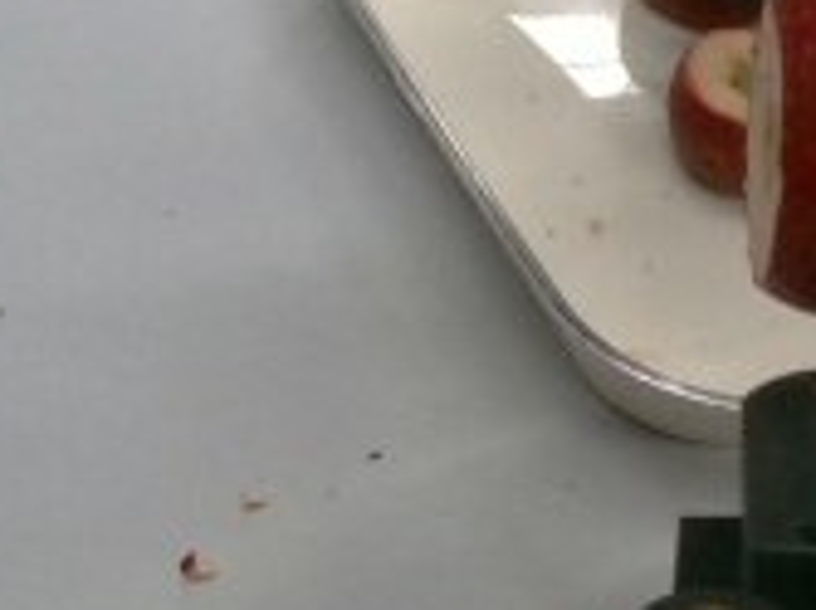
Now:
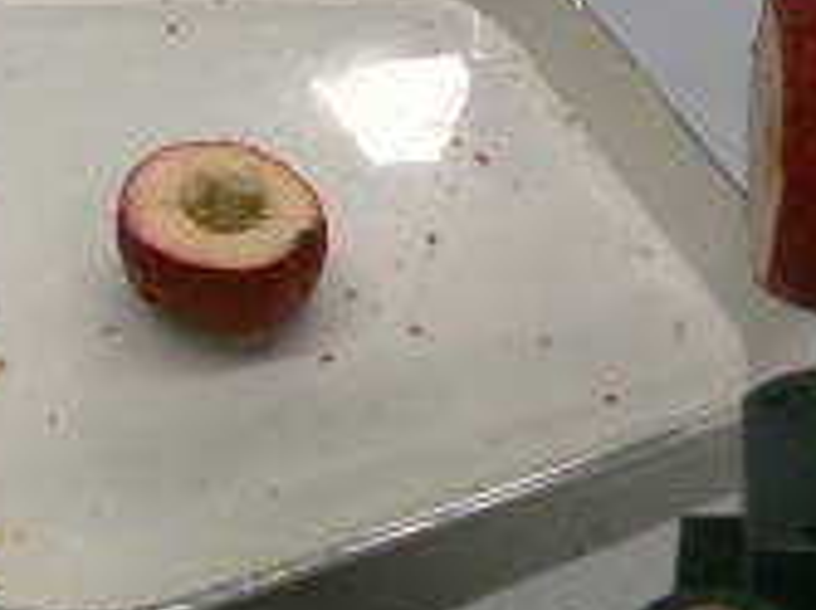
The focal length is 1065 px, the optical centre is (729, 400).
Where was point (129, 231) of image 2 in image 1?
[694, 105]
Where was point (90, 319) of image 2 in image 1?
[649, 188]
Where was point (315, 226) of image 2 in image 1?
out of view
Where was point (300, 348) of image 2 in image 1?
hidden
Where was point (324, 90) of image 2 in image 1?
out of view
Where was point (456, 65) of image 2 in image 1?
out of view
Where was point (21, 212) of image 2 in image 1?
[571, 105]
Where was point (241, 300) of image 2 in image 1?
hidden
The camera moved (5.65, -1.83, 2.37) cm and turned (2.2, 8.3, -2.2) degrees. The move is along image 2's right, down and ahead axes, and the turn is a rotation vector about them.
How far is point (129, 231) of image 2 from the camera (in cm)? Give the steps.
In image 1: (694, 105)
Lens distortion: small
Corrected for the turn = (694, 105) rotated by (-2.2, -8.3, 2.2) degrees = (550, 141)
Disparity in x = 550 - 129 = 421 px
Pixels from centre = 550 - 729 = -179 px
Depth = (focal length × move right - pixels from centre × move ahead) / disparity = (1065 × 5.65 - (-179) × 2.37) / 421 = (6017.25 - (-424.23)) / 421 = 6441.48 / 421 = 15.3 cm
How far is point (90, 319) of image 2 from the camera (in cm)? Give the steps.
In image 1: (649, 188)
Lens distortion: small
Corrected for the turn = (649, 188) rotated by (-2.2, -8.3, 2.2) degrees = (500, 220)
Disparity in x = 500 - 90 = 410 px
Pixels from centre = 500 - 729 = -229 px
Depth = (focal length × move right - pixels from centre × move ahead) / disparity = (1065 × 5.65 - (-229) × 2.37) / 410 = (6017.25 - (-542.73)) / 410 = 6559.98 / 410 = 16.0 cm
